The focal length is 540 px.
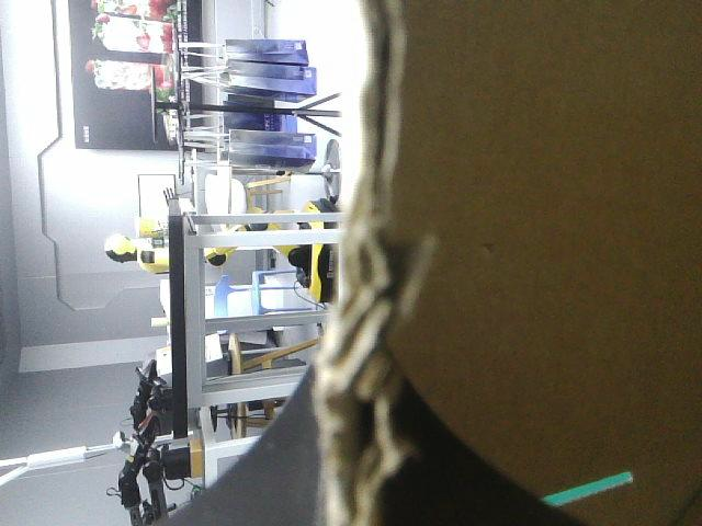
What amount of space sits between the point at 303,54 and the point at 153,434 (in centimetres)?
161.2

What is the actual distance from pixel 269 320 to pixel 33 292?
3331mm

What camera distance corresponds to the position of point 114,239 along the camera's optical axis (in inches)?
134.89

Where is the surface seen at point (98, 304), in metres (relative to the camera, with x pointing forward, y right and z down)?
(5.541, -2.518, 0.690)

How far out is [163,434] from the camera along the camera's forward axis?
2.050 m

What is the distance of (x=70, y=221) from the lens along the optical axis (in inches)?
210.54

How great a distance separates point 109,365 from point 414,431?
623.3 cm

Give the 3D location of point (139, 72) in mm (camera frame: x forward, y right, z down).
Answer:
(5390, -2038, -1615)

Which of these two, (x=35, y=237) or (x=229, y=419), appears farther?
(x=35, y=237)

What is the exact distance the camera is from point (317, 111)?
2489mm

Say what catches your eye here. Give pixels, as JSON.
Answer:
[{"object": "board", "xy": [548, 219]}]

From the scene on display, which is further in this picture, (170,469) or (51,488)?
(51,488)

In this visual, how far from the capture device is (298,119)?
258.6cm

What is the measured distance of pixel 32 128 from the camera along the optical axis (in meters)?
5.178

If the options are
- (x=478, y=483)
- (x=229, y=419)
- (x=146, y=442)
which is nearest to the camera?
(x=478, y=483)

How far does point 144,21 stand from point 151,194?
5.531 feet

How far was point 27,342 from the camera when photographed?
17.959 ft

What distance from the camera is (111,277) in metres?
5.522
